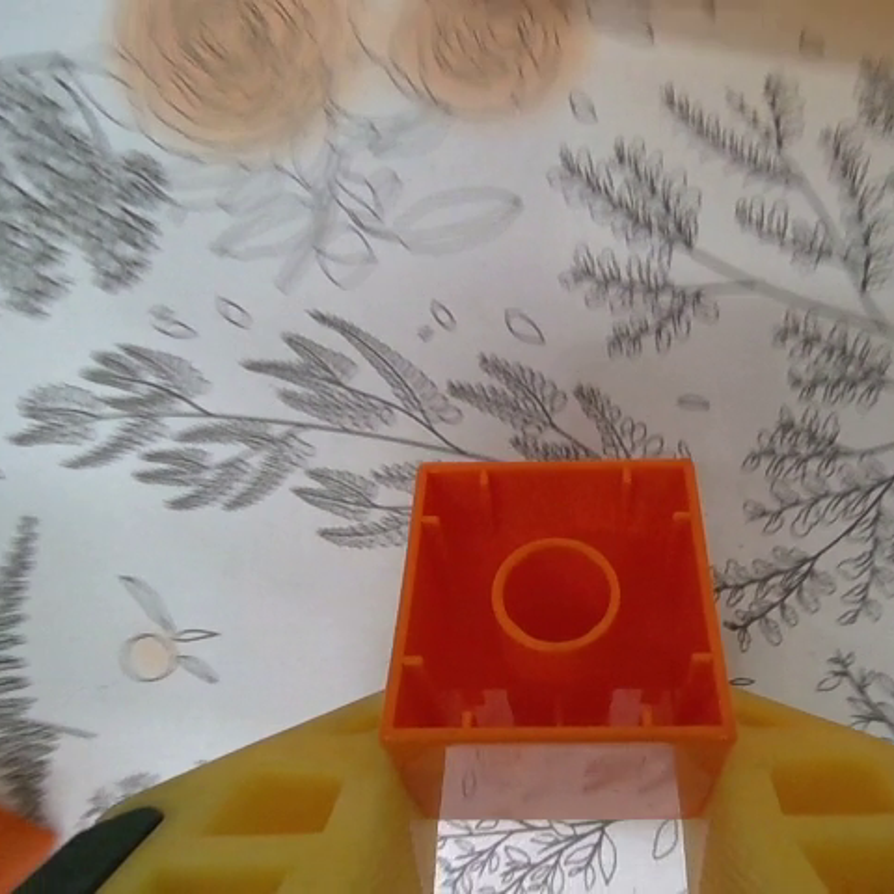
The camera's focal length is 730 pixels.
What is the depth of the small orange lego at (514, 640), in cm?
7.3
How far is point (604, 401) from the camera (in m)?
0.116
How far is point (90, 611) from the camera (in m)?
0.119
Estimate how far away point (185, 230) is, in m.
0.119
